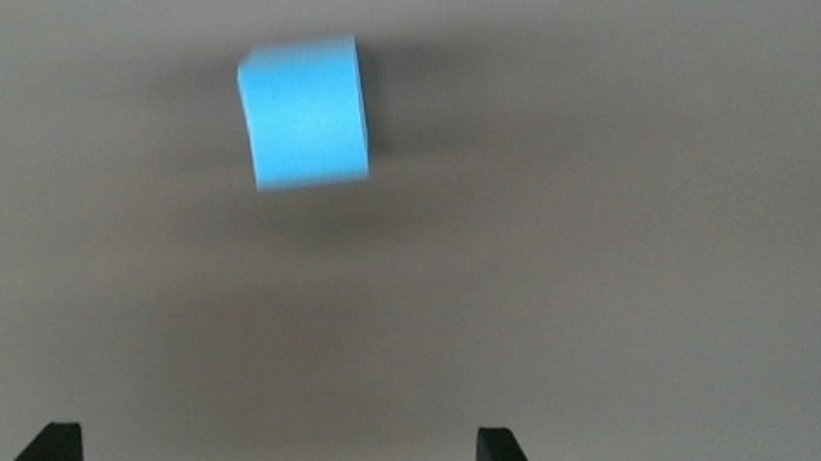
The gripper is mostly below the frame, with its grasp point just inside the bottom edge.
Query: Distance of the blue block from the gripper fingertips?
A. 0.07 m B. 0.12 m C. 0.32 m D. 0.19 m
Result: D
